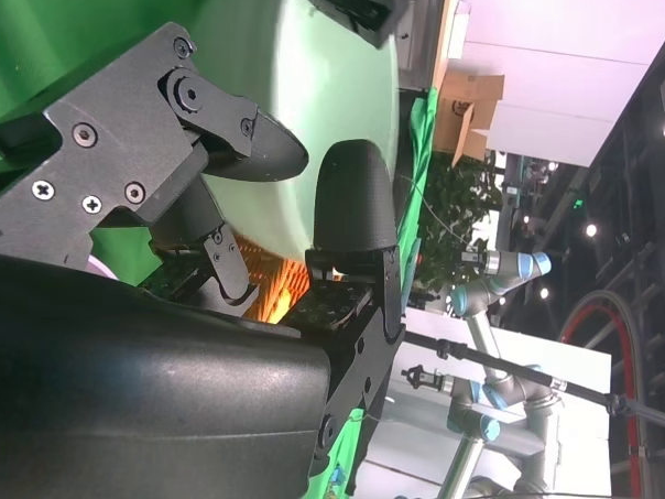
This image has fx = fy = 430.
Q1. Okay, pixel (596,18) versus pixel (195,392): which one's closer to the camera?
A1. Pixel (195,392)

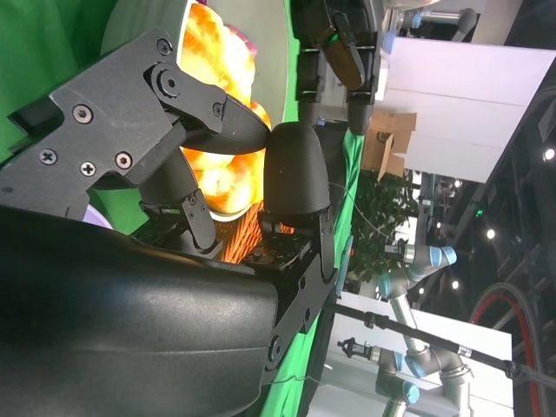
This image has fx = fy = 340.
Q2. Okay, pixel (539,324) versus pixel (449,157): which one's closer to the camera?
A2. Pixel (449,157)

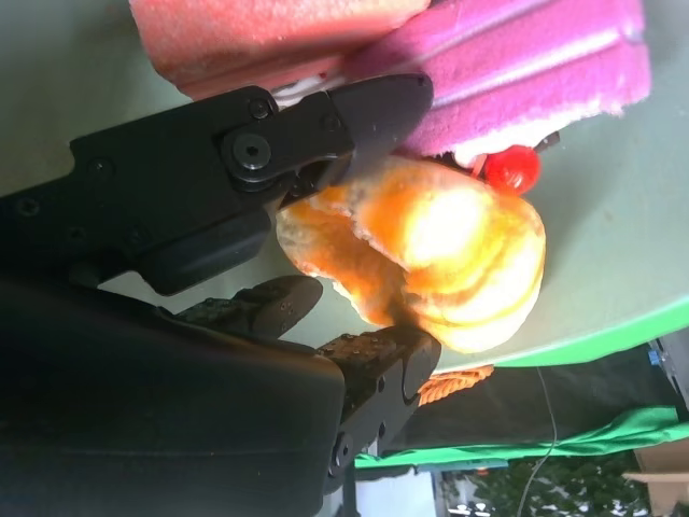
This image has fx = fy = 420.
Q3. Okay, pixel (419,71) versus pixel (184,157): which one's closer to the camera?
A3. Pixel (184,157)

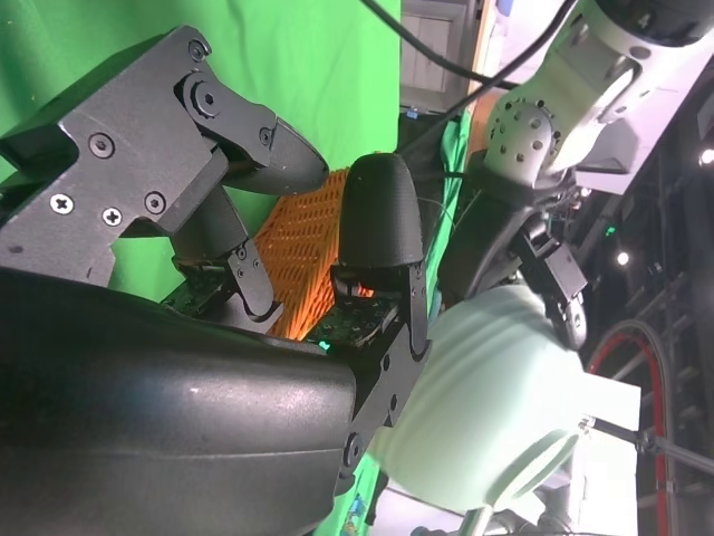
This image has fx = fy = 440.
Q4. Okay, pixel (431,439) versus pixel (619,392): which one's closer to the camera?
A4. Pixel (431,439)

